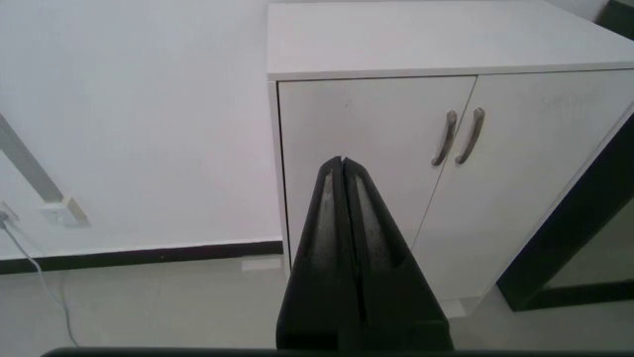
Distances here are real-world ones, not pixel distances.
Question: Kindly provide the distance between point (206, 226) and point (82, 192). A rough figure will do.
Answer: Roughly 301 mm

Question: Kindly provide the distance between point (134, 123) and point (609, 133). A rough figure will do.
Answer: Roughly 816 mm

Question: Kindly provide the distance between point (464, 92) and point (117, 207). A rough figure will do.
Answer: Roughly 822 mm

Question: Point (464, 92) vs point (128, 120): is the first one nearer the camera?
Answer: Yes

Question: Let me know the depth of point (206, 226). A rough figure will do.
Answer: Roughly 909 mm

